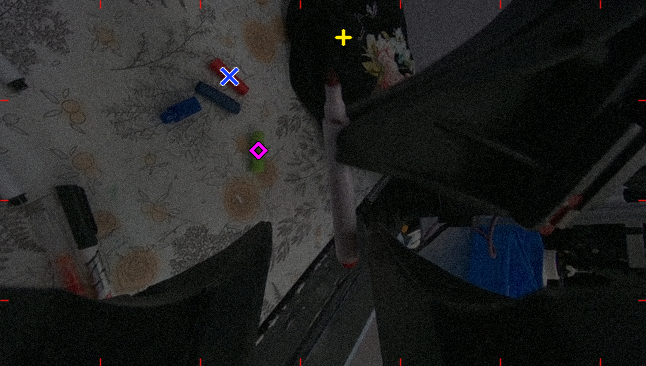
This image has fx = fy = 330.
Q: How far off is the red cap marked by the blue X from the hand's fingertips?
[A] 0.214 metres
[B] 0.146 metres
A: [A] 0.214 metres
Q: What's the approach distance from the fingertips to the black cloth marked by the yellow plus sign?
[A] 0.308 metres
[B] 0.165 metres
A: [A] 0.308 metres
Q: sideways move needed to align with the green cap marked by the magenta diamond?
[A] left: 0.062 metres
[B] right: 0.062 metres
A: [A] left: 0.062 metres
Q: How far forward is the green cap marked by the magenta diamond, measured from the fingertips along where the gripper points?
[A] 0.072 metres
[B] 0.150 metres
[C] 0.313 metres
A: [B] 0.150 metres
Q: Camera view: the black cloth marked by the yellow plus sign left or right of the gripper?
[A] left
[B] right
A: [B] right
